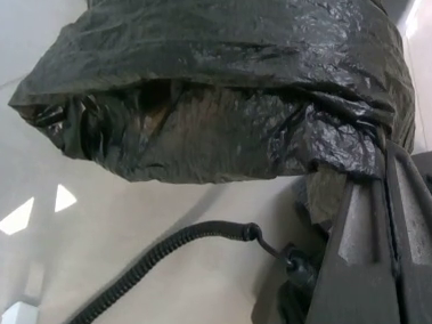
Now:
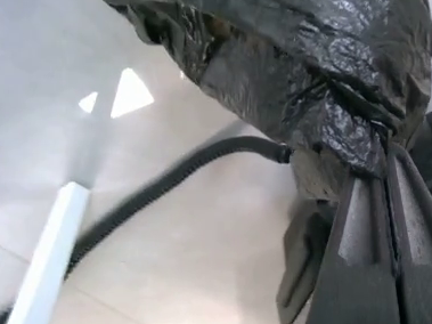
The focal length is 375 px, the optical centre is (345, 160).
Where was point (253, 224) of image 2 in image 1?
[218, 309]
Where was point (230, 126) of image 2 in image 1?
[187, 214]
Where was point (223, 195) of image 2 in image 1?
[185, 285]
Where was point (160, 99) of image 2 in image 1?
[114, 200]
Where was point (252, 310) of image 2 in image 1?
out of view
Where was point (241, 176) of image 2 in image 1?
[201, 262]
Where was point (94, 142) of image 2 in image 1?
[44, 254]
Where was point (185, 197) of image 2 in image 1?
[145, 295]
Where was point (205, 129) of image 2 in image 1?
[162, 221]
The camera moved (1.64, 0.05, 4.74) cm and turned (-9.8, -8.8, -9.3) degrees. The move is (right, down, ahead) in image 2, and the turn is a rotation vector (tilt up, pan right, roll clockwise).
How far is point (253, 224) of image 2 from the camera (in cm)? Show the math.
Same point in image 1: (218, 309)
Lens distortion: small
Corrected for the turn = (218, 309) rotated by (9.8, 8.8, 9.3) degrees = (268, 219)
Shift in x = 268 - 253 = 15 px
Pixels from centre = 268 - 345 = -77 px
Depth = (focal length · move right - pixels from centre · move ahead) / shift = (375 · 1.64 - (-77) · 4.74) / 15 = (615 - (-364.98)) / 15 = 979.98 / 15 = 65.3 cm
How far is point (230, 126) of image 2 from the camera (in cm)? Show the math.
Same point in image 1: (187, 214)
Lens distortion: small
Corrected for the turn = (187, 214) rotated by (9.8, 8.8, 9.3) degrees = (250, 128)
Shift in x = 250 - 230 = 20 px
Pixels from centre = 250 - 345 = -95 px
Depth = (focal length · move right - pixels from centre · move ahead) / shift = (375 · 1.64 - (-95) · 4.74) / 20 = (615 - (-450.3)) / 20 = 1065.3 / 20 = 53.3 cm
